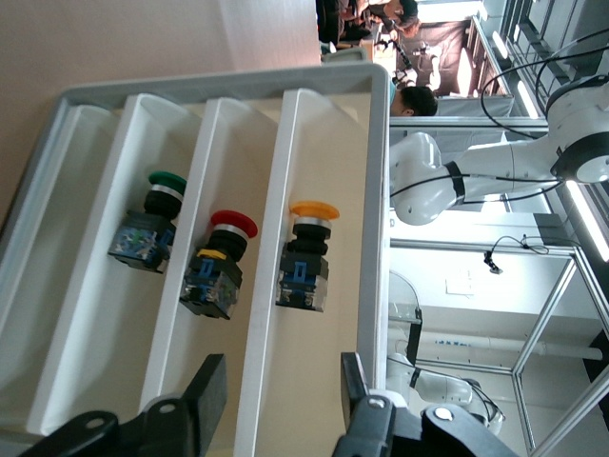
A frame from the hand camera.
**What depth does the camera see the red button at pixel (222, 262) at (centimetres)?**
I'd say 26.6 cm.

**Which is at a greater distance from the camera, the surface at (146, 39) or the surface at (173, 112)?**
The surface at (146, 39) lies farther out.

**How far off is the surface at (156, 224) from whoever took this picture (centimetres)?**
It's roughly 28.5 cm from the lens.

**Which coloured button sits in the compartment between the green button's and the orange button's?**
The red button sits in the compartment between them.

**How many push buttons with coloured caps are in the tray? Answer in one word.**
Three

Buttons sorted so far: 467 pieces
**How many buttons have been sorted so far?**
So far, 467 pieces have been sorted.

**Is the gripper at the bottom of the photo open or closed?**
The gripper is open.

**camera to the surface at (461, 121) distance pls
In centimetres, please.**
About 138.0 cm.

